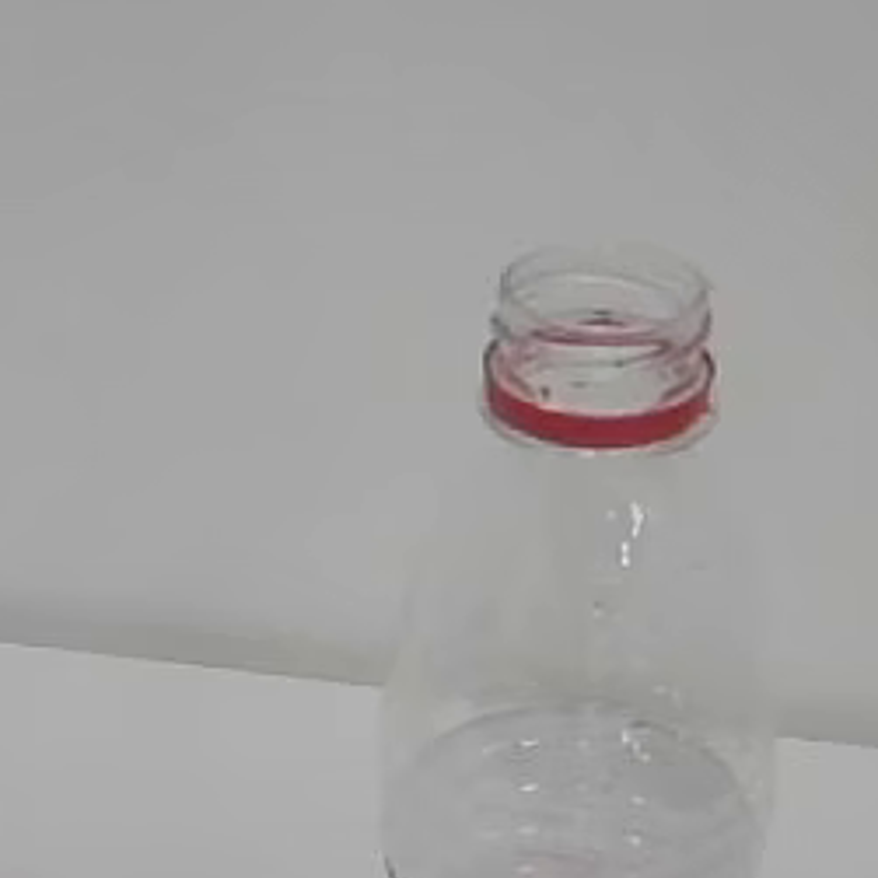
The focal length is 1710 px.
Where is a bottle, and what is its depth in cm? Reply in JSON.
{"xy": [571, 701], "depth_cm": 24.9}
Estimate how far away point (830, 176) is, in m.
0.428
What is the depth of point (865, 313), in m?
0.447
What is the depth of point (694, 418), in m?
0.235
